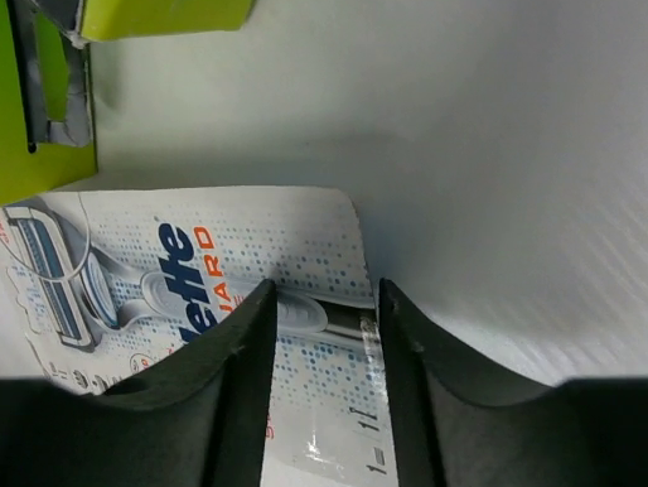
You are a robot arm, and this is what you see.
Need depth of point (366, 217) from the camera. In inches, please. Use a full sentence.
The camera is separated from point (366, 217) by 5.8 in.

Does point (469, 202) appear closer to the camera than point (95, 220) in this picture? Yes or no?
yes

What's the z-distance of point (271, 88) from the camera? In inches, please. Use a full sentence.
Point (271, 88) appears at a camera distance of 5.8 in.

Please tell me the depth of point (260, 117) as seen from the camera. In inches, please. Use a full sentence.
From the lens, point (260, 117) is about 6.0 in away.

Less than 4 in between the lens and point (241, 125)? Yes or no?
no

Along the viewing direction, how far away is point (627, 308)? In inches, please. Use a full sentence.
From the lens, point (627, 308) is about 4.7 in away.

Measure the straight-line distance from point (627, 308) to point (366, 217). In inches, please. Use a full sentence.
distance from point (627, 308) to point (366, 217) is roughly 2.8 in

